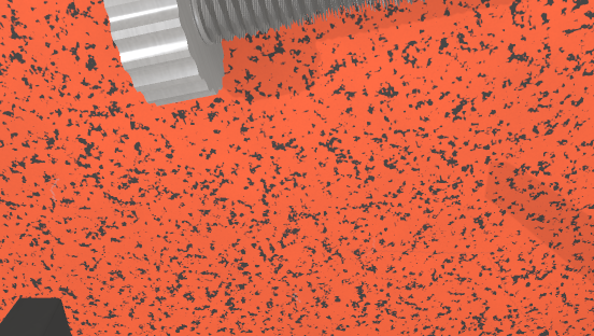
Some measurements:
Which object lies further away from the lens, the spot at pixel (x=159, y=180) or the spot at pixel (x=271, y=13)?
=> The spot at pixel (x=159, y=180)
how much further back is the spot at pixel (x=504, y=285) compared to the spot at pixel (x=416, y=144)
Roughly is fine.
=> 4 centimetres
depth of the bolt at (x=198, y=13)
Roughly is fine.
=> 17 centimetres
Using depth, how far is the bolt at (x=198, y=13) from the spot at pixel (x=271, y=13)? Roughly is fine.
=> 2 centimetres
